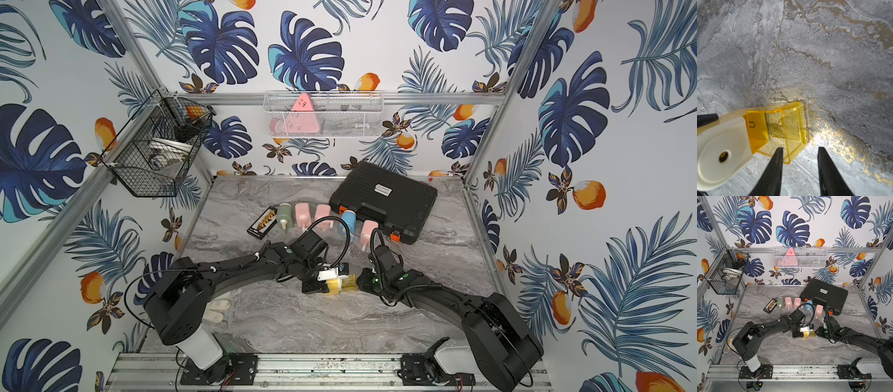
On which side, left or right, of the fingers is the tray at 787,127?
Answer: Left
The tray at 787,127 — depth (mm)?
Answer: Approximately 131 mm
